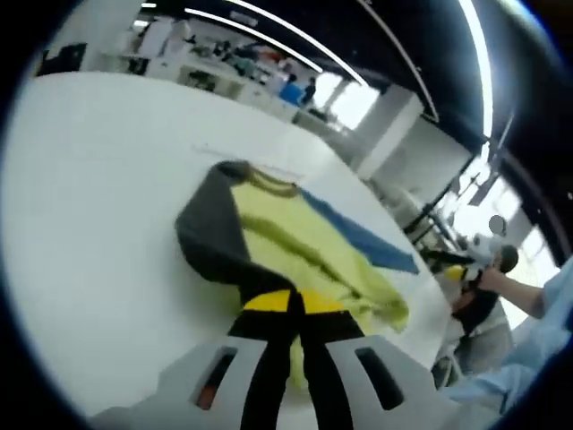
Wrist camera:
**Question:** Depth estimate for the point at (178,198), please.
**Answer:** ~23.0 centimetres.

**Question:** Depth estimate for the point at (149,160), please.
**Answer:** ~23.9 centimetres.

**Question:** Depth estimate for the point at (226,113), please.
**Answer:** ~59.0 centimetres.

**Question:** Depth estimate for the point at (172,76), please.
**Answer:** ~132.1 centimetres.

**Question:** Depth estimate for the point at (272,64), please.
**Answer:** ~450.4 centimetres.

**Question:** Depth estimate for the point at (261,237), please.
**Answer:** ~26.3 centimetres.

